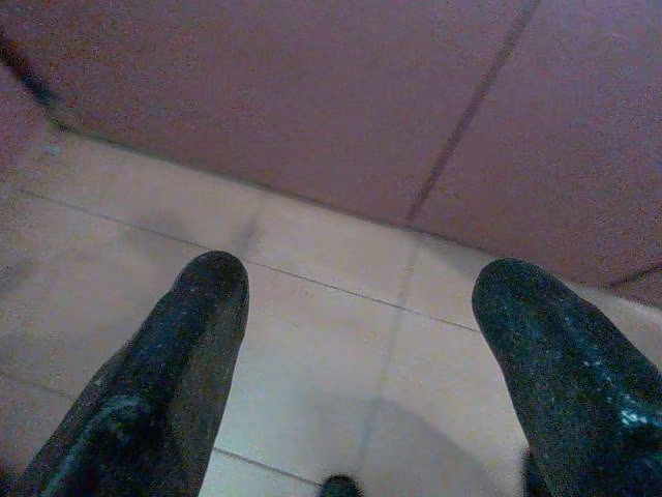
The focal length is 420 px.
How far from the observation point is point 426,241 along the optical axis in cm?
78.4

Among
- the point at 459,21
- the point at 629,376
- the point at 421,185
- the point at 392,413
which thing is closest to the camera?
the point at 629,376

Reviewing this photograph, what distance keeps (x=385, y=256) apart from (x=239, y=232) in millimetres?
277

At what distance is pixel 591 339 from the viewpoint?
2.64 inches

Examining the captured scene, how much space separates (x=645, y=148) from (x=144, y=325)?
1.662ft

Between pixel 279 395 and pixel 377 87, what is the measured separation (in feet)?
1.619

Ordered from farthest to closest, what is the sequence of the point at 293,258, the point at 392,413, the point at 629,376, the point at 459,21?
the point at 293,258 > the point at 392,413 > the point at 459,21 > the point at 629,376

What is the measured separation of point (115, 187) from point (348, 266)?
0.490m

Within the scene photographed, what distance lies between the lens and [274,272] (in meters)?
0.761

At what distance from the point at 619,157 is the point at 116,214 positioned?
0.816 meters

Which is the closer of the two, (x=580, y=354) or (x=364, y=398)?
(x=580, y=354)

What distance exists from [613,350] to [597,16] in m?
0.357

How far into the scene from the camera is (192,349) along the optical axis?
0.217 feet

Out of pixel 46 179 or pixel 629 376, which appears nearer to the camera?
pixel 629 376

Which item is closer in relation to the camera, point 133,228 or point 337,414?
point 337,414

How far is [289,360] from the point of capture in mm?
704

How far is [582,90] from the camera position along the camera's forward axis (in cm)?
38.2

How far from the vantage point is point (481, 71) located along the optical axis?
397 millimetres

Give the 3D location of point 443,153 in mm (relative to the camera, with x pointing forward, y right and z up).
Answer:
(524, 136, 114)

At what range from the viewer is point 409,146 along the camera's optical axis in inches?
20.88

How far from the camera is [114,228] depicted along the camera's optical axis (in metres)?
0.799

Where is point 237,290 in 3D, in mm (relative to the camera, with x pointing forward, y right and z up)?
(92, -21, -10)

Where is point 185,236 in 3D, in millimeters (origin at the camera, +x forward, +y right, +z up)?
(787, -282, 16)
